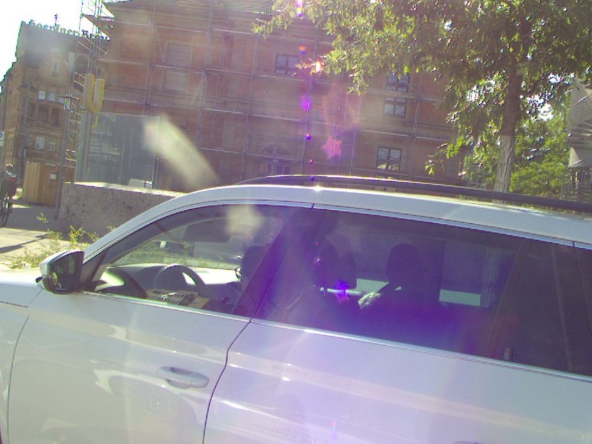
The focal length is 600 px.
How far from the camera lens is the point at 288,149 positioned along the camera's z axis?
106ft

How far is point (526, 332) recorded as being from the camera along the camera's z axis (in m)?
2.91

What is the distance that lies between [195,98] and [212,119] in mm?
1526

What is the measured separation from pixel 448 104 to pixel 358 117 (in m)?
28.0

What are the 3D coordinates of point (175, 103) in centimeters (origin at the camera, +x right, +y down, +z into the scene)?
(-666, -634, 3364)

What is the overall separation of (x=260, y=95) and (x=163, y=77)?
6154 millimetres

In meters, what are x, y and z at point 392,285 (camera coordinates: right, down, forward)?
(0.50, 0.32, 3.10)

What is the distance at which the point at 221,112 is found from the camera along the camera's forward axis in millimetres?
31719

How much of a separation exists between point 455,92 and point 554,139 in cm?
111

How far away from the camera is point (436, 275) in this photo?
180cm

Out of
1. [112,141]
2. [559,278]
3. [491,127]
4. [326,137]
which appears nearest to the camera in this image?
[559,278]

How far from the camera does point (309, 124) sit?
3168 centimetres

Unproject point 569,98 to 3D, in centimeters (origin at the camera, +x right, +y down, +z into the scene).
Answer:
(229, -100, 498)

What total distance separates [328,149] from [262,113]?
4.04 m

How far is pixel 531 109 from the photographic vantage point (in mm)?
5425

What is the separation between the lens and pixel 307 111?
31.5 m

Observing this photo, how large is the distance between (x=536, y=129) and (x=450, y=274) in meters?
4.49

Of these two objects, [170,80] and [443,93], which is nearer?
[443,93]

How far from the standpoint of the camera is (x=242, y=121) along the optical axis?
3275 cm

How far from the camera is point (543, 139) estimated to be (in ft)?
17.3

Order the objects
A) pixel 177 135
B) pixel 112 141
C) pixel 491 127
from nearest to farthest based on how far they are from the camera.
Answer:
pixel 491 127
pixel 112 141
pixel 177 135

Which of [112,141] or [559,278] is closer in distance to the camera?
[559,278]

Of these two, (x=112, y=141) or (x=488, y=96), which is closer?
(x=488, y=96)
